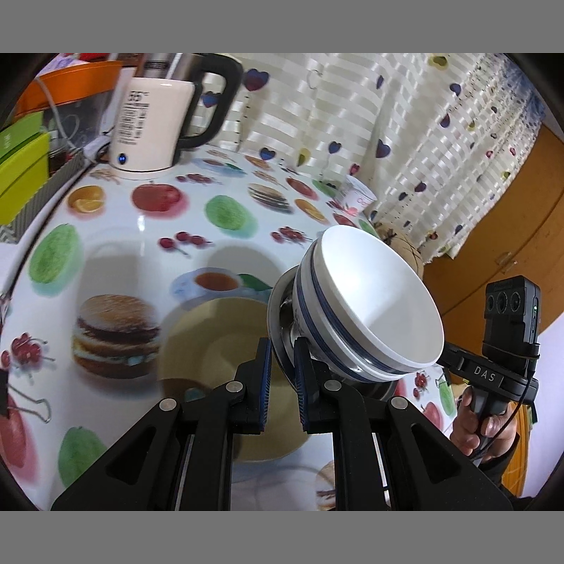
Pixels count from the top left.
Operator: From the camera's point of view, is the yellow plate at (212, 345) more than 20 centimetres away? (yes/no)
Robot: no
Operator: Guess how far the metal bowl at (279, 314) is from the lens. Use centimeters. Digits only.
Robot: 13.4
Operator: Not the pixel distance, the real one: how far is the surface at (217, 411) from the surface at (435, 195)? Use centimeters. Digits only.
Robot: 114.0
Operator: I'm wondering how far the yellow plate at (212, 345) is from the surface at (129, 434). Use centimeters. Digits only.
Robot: 12.3
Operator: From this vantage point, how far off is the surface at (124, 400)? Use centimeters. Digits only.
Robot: 12.9
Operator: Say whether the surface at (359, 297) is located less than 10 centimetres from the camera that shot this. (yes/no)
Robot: no
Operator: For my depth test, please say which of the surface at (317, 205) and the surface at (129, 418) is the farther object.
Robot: surface at (317, 205)
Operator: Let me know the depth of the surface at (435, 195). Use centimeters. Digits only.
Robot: 76.1
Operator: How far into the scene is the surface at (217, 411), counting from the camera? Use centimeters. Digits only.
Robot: 6.4
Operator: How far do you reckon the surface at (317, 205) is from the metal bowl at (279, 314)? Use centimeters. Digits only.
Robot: 45.3
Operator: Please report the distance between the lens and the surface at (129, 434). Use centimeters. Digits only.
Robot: 4.7
